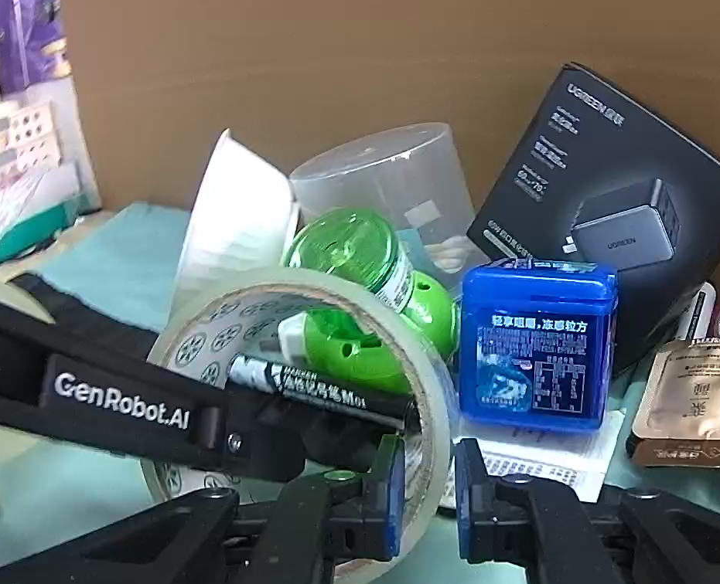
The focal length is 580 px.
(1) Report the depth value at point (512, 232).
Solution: 24.3 cm
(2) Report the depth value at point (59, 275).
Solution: 45.2 cm
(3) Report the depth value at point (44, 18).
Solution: 55.1 cm
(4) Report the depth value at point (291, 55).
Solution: 33.5 cm
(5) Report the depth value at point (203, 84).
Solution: 39.3 cm
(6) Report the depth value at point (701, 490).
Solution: 17.0 cm
